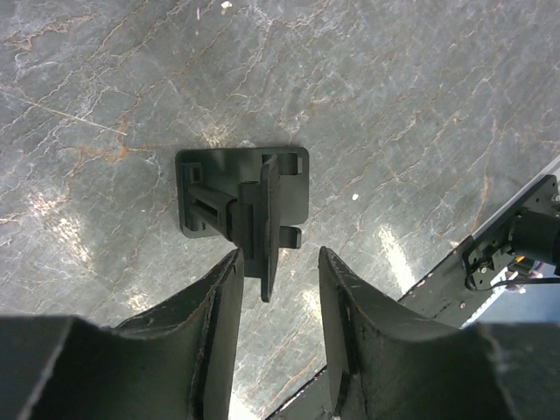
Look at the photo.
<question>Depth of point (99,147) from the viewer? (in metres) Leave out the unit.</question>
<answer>0.239</answer>
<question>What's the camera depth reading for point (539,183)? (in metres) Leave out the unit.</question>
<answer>0.486</answer>
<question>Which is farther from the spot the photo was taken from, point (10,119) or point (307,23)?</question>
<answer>point (307,23)</answer>
